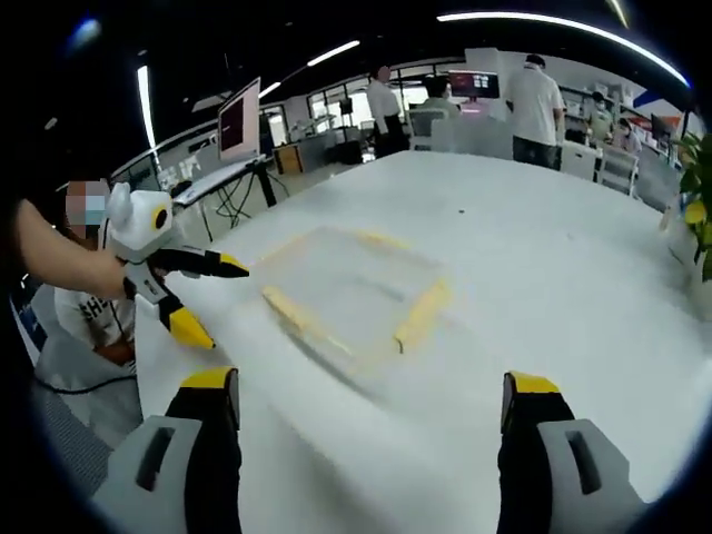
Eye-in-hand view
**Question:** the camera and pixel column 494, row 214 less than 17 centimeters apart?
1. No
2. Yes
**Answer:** 1

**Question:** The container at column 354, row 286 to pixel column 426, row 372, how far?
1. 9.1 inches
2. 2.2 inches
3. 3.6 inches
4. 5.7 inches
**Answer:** 4

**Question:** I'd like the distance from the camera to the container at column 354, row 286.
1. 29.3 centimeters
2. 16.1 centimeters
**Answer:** 1

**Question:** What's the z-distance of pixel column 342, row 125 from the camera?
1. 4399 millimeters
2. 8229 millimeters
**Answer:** 1

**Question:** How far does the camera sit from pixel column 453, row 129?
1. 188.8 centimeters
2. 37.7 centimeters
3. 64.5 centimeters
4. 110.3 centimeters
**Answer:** 4

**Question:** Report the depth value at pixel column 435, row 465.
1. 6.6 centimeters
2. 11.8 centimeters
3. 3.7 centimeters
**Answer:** 2

